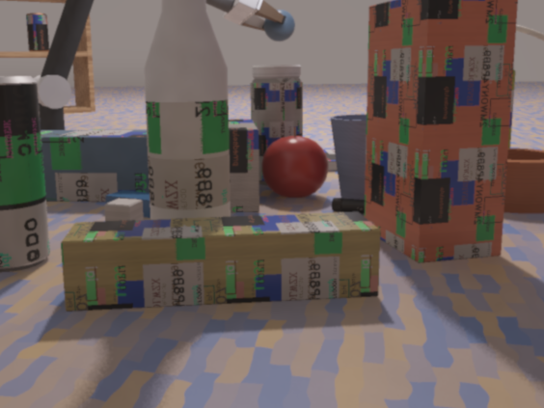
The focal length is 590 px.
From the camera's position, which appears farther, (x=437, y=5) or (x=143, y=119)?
(x=143, y=119)

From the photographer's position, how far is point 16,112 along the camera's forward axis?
383mm

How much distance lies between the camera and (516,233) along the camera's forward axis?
0.498 m

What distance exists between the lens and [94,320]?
0.326 metres

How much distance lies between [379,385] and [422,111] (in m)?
0.204

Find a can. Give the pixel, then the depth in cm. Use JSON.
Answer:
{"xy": [3, 172], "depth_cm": 38.5}

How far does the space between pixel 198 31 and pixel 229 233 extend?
0.147 meters

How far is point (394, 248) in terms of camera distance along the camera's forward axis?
0.457 meters

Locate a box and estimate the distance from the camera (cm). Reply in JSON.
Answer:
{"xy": [440, 122], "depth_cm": 40.5}

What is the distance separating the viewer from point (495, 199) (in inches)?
16.89

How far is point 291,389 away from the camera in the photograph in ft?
0.852

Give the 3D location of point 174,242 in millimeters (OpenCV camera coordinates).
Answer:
(-56, 22, 337)

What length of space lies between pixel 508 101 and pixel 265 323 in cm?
23.3

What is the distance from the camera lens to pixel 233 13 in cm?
122.5

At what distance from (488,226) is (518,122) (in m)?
1.103

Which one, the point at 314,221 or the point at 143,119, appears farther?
the point at 143,119

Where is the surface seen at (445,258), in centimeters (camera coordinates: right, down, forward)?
(12.2, 3.9, 42.9)

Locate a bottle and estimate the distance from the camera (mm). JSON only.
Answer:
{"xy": [186, 91], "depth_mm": 393}

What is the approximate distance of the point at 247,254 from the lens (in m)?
0.345
